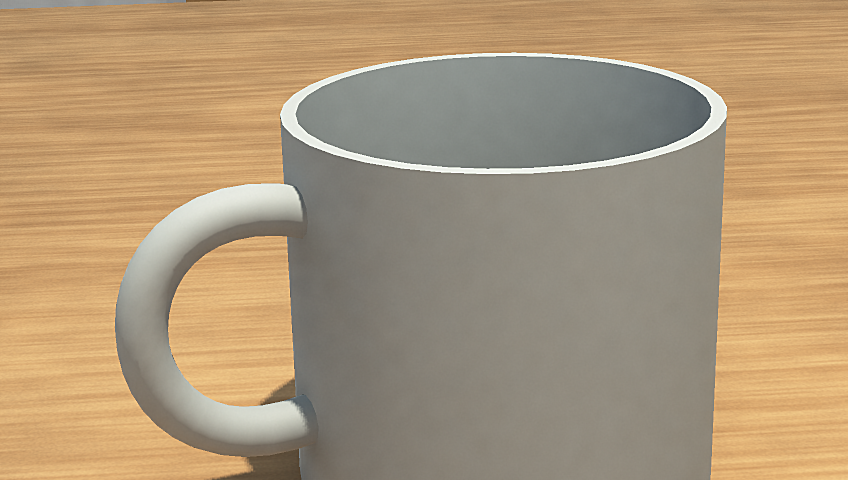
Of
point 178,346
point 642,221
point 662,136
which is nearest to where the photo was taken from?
point 642,221

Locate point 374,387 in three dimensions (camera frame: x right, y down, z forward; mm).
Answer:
(-9, 27, 299)

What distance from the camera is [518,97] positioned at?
0.358 meters

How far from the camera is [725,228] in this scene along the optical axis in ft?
1.558

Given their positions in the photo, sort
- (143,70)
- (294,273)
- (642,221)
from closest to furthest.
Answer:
(642,221)
(294,273)
(143,70)

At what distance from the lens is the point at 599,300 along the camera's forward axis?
0.942 feet

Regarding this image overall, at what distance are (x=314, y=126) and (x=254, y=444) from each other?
6.7 cm

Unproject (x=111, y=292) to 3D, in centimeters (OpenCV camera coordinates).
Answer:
(-8.5, 1.4, 43.8)

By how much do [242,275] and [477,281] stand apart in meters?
0.175

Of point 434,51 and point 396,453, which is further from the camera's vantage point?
point 434,51

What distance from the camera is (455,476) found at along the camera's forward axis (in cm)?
29.8

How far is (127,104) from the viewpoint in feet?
2.036

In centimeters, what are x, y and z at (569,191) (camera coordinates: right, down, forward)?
(2.5, -0.8, 27.8)

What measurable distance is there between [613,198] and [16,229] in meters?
0.260

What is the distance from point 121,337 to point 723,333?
0.554ft

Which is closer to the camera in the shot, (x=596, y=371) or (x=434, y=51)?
(x=596, y=371)

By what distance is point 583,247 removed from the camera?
0.282 m

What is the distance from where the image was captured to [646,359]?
0.972 ft

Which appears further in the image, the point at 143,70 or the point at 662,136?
the point at 143,70

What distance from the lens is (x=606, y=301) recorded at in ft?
0.944

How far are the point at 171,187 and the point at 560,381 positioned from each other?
0.852 ft

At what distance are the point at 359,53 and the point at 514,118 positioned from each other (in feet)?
1.108

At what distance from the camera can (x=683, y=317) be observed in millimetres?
301
